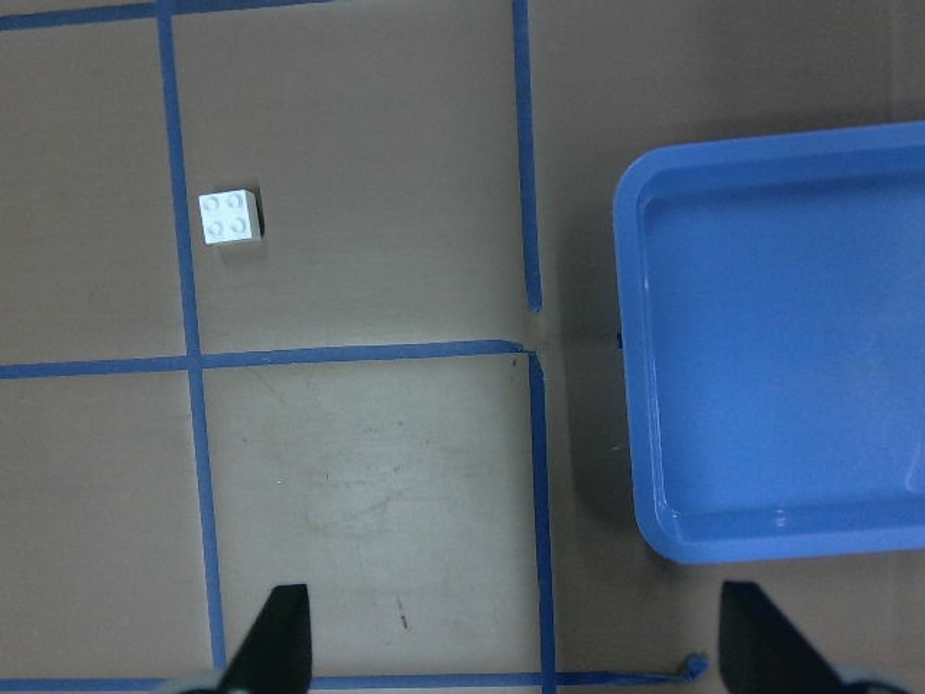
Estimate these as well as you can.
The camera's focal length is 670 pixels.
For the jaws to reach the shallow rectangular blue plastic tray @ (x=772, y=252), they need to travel 188 millimeters to the right, 89 millimeters up and 298 millimeters forward.
